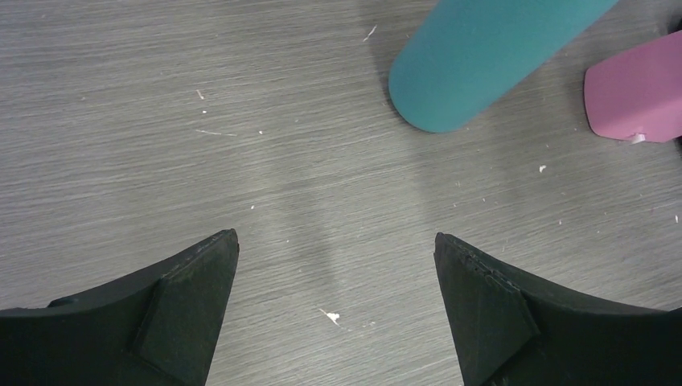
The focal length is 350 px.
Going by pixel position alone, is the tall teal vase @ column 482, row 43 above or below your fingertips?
above
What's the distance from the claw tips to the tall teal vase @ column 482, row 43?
0.170 m
